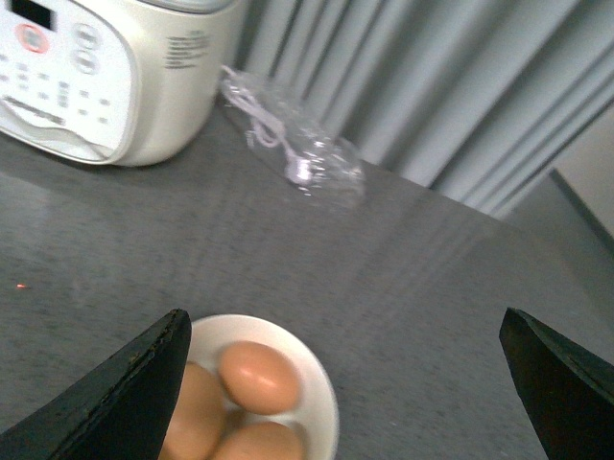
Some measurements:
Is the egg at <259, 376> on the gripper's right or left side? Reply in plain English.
Left.
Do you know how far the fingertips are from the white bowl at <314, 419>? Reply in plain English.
Something like 6.9 inches.
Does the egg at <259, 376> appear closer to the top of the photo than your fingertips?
No.
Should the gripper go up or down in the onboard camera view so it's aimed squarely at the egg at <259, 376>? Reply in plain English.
Shift down.
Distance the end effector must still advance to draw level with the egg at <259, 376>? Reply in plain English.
3.5 inches forward.
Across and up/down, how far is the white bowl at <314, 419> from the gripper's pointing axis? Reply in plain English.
Move 0.2 inches left and 6.2 inches down.
